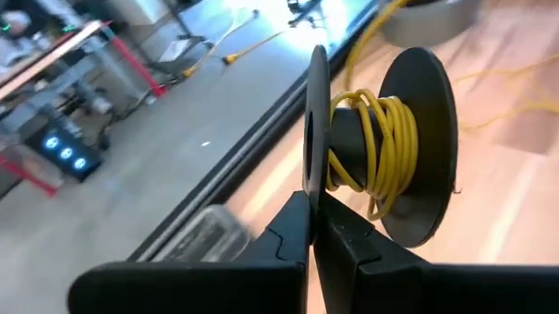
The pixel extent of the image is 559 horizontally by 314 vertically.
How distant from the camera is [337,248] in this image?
0.070 m

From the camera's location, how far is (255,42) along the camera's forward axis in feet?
9.353

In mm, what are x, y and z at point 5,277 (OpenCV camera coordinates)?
(-1775, 780, 1898)

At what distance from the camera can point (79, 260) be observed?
5.640 ft

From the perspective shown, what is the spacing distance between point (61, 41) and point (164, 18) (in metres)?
1.996

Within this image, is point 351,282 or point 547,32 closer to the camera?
point 351,282

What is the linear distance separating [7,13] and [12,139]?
1.126m

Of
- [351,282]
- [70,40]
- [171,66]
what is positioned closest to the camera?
[351,282]

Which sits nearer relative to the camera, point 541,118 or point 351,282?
point 351,282

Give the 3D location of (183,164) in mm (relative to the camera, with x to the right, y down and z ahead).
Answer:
(-633, 52, 1958)

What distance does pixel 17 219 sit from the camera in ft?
7.769

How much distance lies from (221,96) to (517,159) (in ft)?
7.514

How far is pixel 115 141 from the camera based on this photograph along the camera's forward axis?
103.43 inches

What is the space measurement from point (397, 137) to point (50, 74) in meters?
3.450

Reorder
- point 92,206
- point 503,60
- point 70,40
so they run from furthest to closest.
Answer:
1. point 70,40
2. point 92,206
3. point 503,60

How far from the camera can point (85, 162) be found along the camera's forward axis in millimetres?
2378

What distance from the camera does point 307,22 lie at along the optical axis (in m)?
2.708

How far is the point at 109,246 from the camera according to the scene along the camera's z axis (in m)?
1.705

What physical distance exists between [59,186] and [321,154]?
302.5 cm

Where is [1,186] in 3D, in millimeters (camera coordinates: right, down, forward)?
(-2734, 286, 2880)

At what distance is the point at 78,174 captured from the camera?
2.357 metres

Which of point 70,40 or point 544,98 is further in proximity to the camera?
point 70,40

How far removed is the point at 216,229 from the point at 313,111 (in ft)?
0.814
